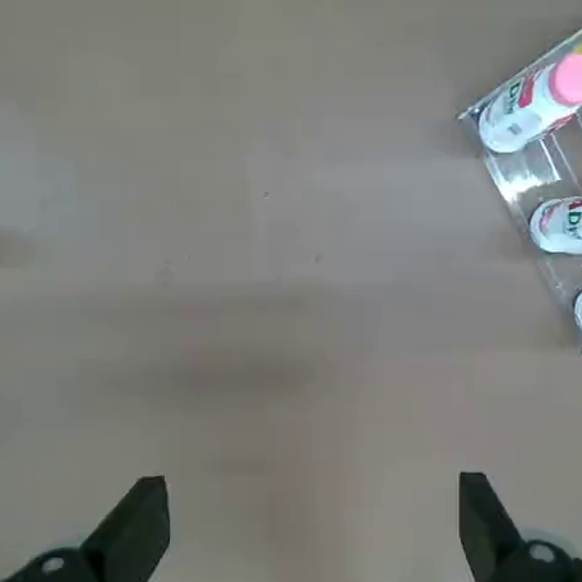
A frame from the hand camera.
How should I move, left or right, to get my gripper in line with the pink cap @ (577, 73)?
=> right
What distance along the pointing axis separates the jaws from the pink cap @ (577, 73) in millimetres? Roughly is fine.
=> 287 millimetres
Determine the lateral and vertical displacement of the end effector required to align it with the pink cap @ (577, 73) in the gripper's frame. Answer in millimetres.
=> 204 millimetres to the right; 219 millimetres up
